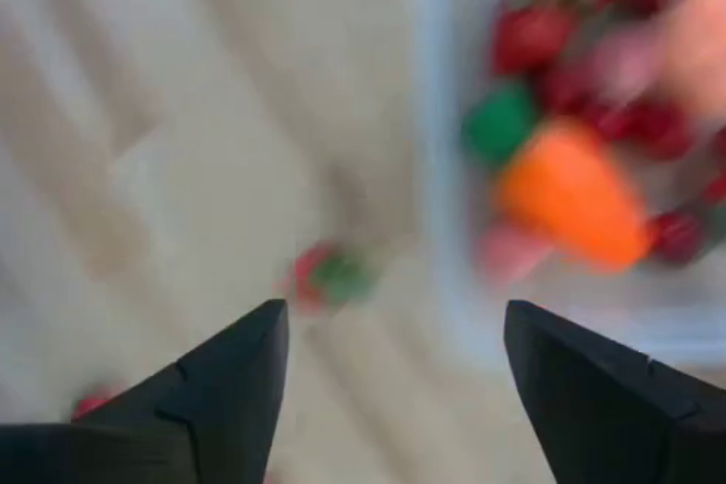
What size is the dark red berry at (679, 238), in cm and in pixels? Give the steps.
Real size ≈ 2.5 cm
Edge pixels: (676, 210), (682, 263)
Size in pixels = sqrt((682 - 676)^2 + (263 - 210)^2) = 53 px
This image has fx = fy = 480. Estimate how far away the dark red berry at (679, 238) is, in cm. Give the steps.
Distance from the camera = focal length * real size / size in pixels = 480 * 2.5 / 53 = 22.6 cm
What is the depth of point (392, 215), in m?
0.244
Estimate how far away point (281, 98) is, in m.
0.241
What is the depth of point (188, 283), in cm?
26.1
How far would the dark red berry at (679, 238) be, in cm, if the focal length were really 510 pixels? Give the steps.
Distance from the camera = focal length * real size / size in pixels = 510 * 2.5 / 53 = 24.1 cm
